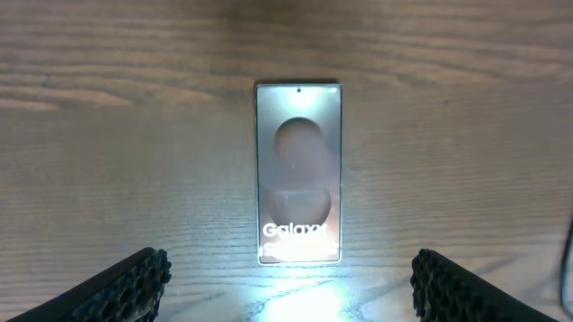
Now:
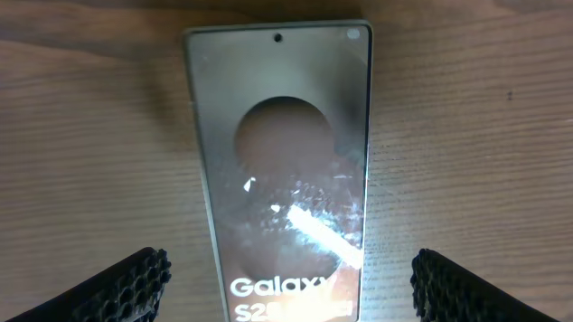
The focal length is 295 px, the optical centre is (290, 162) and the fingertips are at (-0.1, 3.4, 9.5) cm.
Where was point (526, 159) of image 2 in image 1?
[429, 159]
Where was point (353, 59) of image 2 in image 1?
[333, 101]
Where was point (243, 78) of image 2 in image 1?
[281, 108]
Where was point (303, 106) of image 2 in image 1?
[308, 122]
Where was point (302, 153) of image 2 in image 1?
[308, 147]
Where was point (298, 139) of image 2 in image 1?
[306, 140]
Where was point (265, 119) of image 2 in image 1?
[289, 128]
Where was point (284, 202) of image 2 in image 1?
[299, 175]
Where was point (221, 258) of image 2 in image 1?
[260, 208]
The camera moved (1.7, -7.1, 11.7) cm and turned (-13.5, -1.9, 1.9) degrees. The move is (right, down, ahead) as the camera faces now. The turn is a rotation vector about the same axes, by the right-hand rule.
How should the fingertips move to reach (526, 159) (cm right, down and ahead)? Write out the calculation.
Same point in image 1: (429, 159)
Lens distortion: small
With the camera's turn undone = (429, 159) rotated by (13.5, 1.9, -1.9) degrees = (445, 82)
Parallax in x = 445 - 526 = -81 px
Pixels from centre = 445 - 290 = 155 px
Depth = (focal length · move right - pixels from centre · move ahead) / parallax = (295 · 1.7 - 155 · 11.7) / (-81) = (501.5 - 1813.5) / (-81) = -1312 / (-81) = 16.2 cm
Right of the camera ≈ 13.1 cm
Down from the camera ≈ -0.1 cm
From the fingertips = (right, down, depth) - fingertips = (13.1, -0.1, 16.2) - (-0.1, 3.4, 9.5) = (13.2, -3.5, 6.7) cm
If I closed now, would that point be between the fingertips? no
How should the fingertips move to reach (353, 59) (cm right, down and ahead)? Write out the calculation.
Same point in image 1: (333, 101)
Lens distortion: small
With the camera's turn undone = (333, 101) rotated by (13.5, 1.9, -1.9) degrees = (344, 21)
Parallax in y = 21 - 59 = -38 px
Pixels from centre = 21 - 162 = -141 px
Depth = (focal length · move down - pixels from centre · move ahead) / parallax = (295 · (-7.1) - (-141) · 11.7) / (-38) = (-2094.5 - (-1649.7)) / (-38) = -444.8 / (-38) = 11.7 cm
Right of the camera = (x - centre x) · depth / focal length = (353 - 290) · 11.7 / 295 = 2.5 cm
Down from the camera = (y - centre y) · depth / focal length = (59 - 162) · 11.7 / 295 = -4.1 cm
From the fingertips = (right, down, depth) - fingertips = (2.5, -4.1, 11.7) - (-0.1, 3.4, 9.5) = (2.6, -7.5, 2.2) cm
If I closed now, would that point be between the fingertips? no
